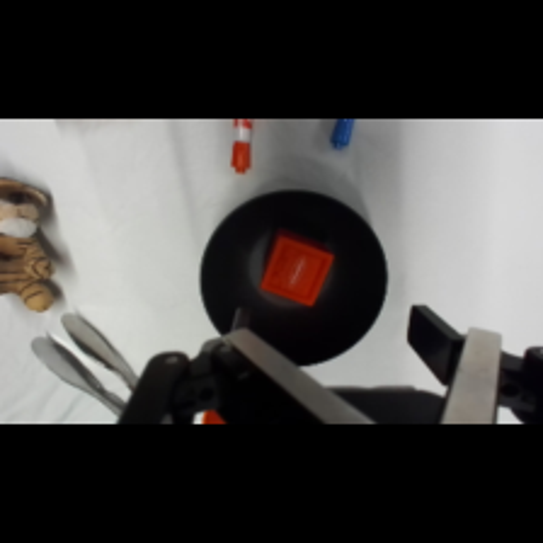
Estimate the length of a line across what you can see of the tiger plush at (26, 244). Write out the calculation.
Real span ~ 12.8 cm
Opposite edges: (26, 185), (26, 304)
Span in the image = 304 - 185 = 119 px
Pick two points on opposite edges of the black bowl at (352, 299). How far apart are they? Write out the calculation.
Real span ~ 17.6 cm
Opposite edges: (210, 239), (379, 307)
Span in the image = sqrt((379 - 210)**2 + (307 - 239)**2) = 182 px
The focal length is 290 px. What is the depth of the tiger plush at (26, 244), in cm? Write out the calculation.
Distance from the camera = focal length * real span / span in the image = 290 * 12.8 / 119 = 31.2 cm
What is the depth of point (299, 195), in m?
0.264
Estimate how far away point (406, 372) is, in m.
0.372
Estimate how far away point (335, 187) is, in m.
0.310
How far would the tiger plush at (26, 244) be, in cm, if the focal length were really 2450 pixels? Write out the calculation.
Distance from the camera = focal length * real span / span in the image = 2450 * 12.8 / 119 = 263.5 cm
